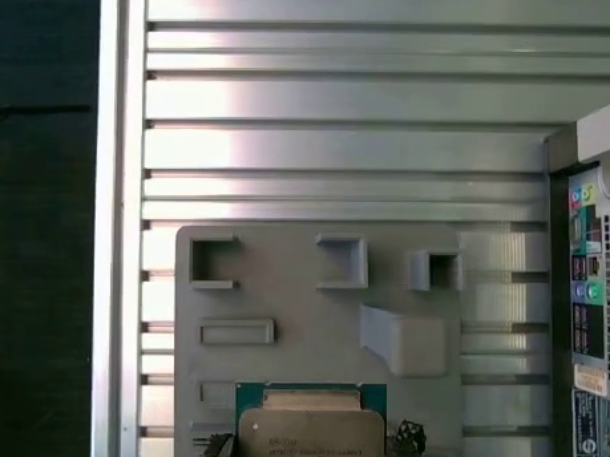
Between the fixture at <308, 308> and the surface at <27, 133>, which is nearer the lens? the fixture at <308, 308>
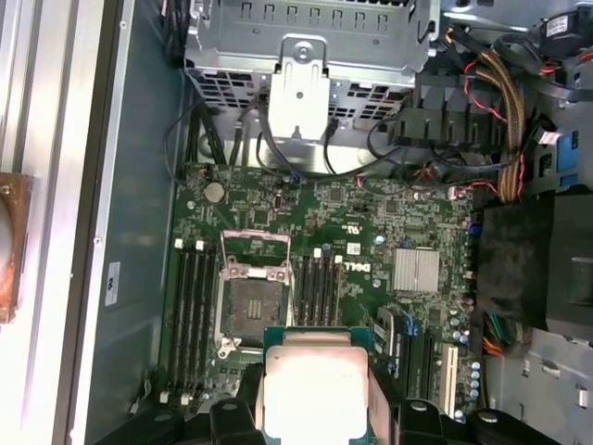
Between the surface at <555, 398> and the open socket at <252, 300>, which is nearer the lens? the surface at <555, 398>
